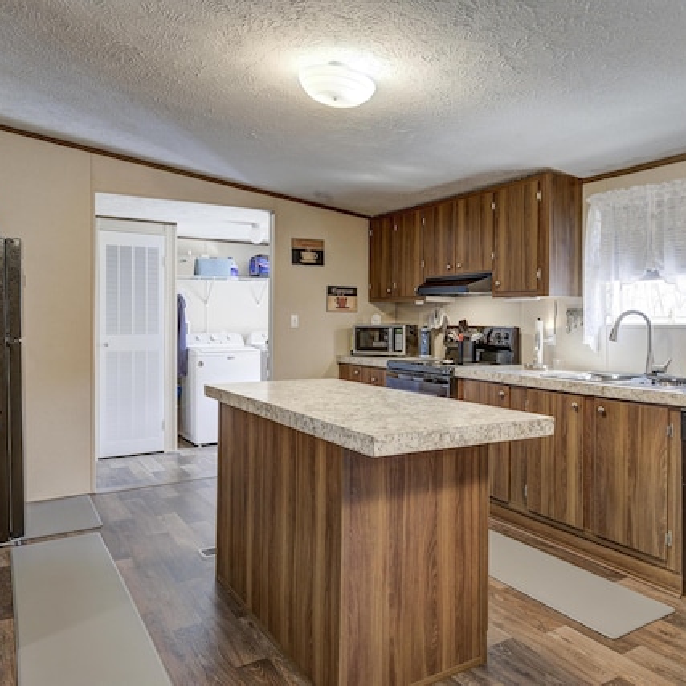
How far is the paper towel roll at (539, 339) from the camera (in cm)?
412.7
